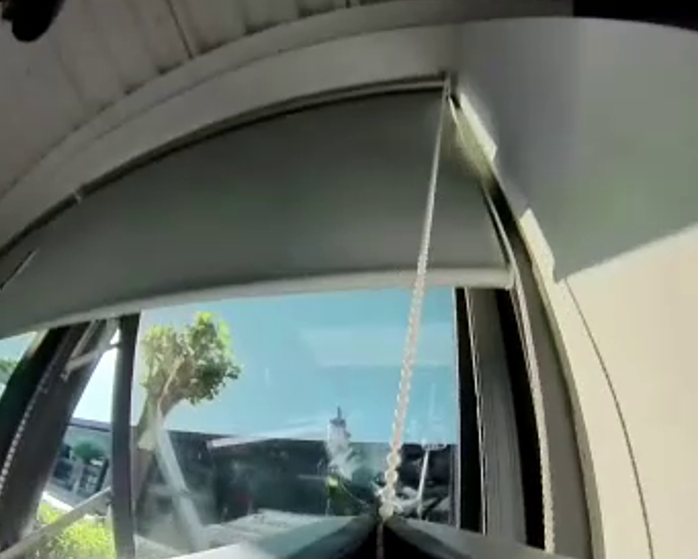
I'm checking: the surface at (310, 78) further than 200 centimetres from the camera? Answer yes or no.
No

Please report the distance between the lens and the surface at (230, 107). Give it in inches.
45.7 inches

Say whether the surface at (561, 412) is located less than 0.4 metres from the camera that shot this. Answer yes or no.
Yes

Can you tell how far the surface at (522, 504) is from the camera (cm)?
17.3 centimetres

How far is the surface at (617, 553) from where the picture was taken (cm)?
9.4 centimetres

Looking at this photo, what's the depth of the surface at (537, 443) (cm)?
19.9 centimetres

